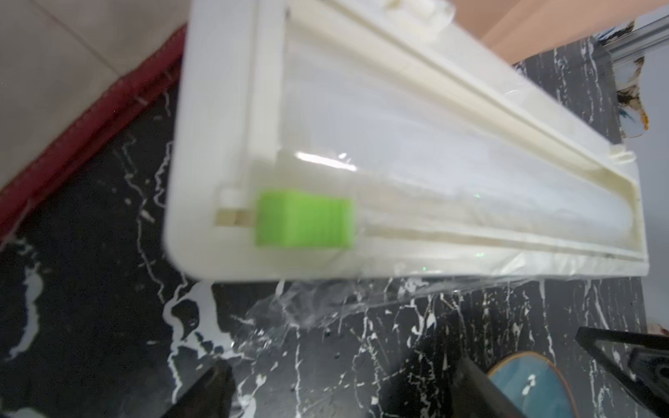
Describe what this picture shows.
A long off-white dispenser holding a roll of clear film is held above a black surface with white marbled streaks, with a red-edged pale fabric or mat at the upper left.
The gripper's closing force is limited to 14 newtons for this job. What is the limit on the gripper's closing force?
The closing force is limited to 14 newtons.
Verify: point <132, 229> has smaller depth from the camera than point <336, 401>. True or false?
true
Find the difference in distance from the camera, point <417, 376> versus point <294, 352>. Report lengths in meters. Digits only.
0.041
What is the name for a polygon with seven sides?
A heptagon
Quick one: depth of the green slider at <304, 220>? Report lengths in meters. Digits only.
0.055
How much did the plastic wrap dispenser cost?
Can't tell from the photo.
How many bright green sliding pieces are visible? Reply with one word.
One
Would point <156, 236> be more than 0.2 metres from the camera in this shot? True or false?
false
